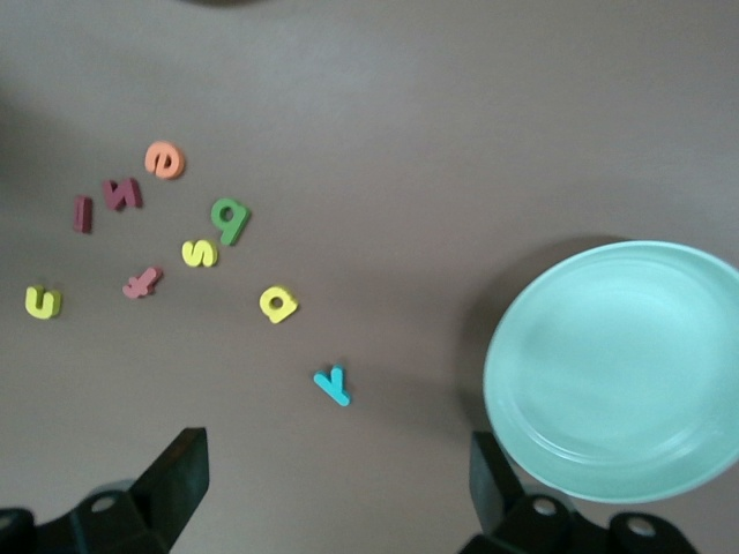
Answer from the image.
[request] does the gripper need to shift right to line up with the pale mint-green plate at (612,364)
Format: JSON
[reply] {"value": true}
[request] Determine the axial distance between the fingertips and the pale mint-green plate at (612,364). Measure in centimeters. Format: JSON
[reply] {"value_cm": 16.4}
